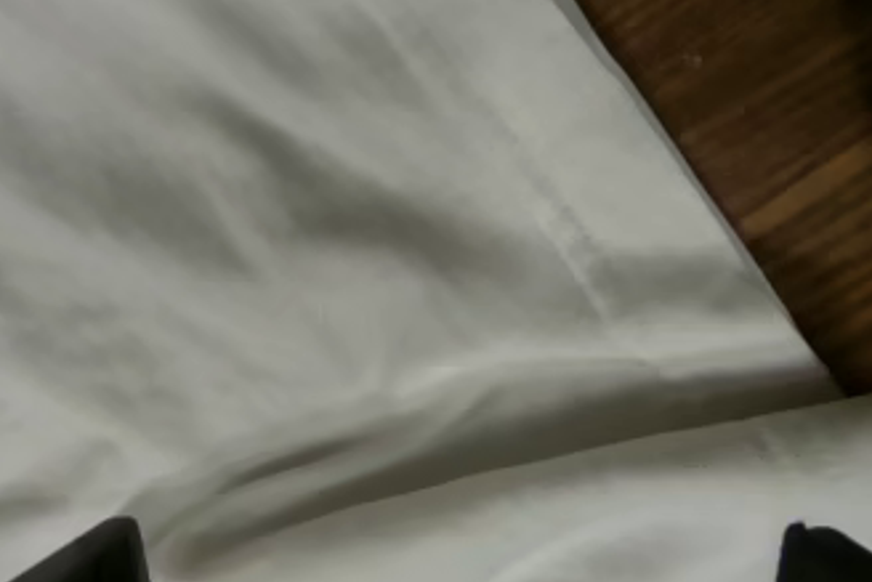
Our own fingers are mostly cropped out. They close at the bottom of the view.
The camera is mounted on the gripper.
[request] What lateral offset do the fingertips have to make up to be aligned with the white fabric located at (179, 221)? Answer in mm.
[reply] Estimate: 60 mm left.
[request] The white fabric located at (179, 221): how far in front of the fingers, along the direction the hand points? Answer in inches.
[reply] The white fabric located at (179, 221): 3.3 in.
